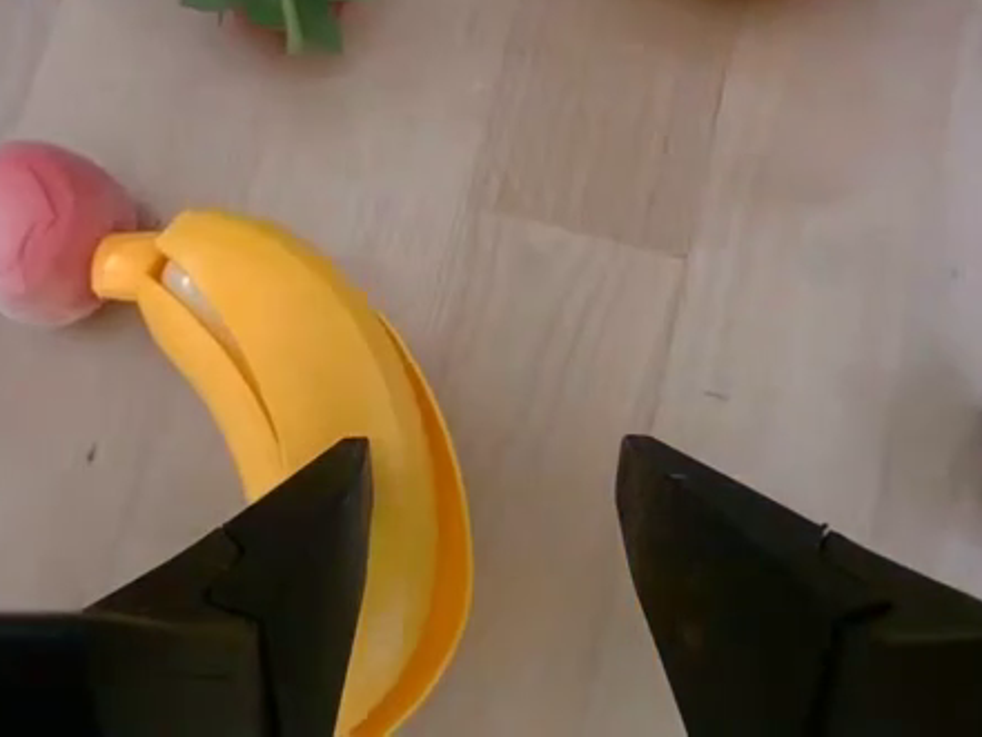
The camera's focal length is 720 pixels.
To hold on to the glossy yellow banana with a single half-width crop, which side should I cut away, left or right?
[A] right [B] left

A

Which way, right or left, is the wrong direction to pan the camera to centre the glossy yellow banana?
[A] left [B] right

B

